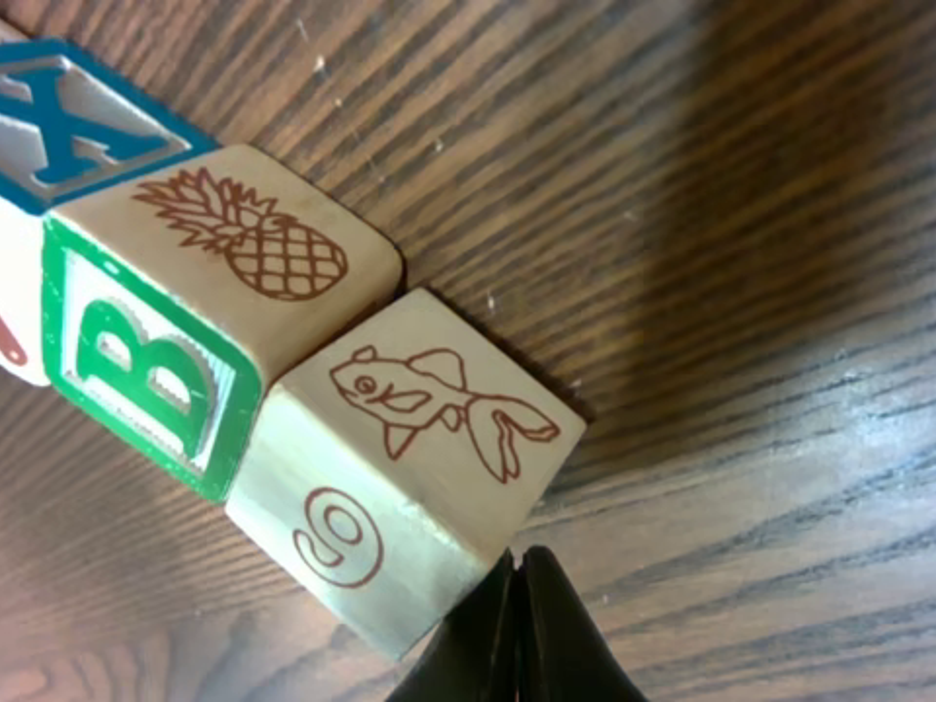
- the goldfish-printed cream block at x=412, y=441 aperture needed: 32mm.
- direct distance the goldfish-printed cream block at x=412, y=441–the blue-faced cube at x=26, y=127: 63mm.
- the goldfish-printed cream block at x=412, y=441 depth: 75mm.
